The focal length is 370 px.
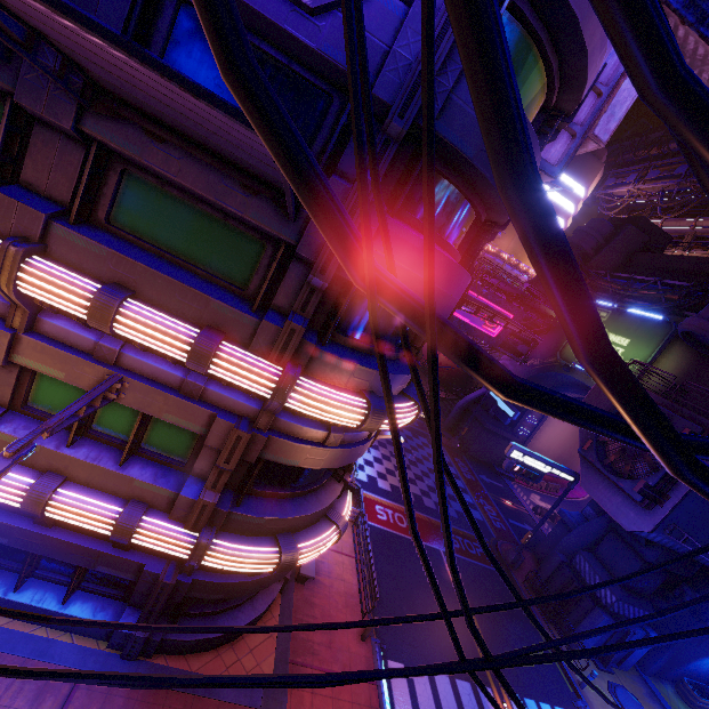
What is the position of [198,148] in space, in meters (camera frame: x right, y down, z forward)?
(-2.67, -3.51, 6.23)

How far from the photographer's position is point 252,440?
324 inches

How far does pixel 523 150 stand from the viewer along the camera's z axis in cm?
111

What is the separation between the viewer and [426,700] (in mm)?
13082

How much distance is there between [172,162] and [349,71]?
22.2 feet

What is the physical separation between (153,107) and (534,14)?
711cm

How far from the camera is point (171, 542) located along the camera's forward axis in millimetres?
8428

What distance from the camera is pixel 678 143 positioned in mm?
1493

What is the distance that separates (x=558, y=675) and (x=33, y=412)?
23642mm

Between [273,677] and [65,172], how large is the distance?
338 inches

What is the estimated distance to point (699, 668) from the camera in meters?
20.4

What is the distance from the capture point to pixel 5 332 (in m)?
7.02

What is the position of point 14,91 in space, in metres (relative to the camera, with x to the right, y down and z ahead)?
(-5.57, -4.30, 5.97)

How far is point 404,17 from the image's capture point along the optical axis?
6131mm

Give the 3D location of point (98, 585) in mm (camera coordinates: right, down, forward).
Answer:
(-7121, 6425, 10168)

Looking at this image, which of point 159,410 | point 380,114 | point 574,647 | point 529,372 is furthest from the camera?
point 529,372

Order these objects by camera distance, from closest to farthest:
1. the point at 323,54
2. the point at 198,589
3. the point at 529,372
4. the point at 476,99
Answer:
the point at 476,99, the point at 323,54, the point at 198,589, the point at 529,372

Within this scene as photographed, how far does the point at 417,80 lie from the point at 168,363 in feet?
24.1

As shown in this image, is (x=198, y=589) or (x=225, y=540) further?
(x=198, y=589)

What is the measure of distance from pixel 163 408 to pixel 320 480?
528 centimetres

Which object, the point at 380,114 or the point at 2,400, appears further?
the point at 2,400

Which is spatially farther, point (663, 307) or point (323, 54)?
point (663, 307)

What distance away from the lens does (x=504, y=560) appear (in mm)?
23407
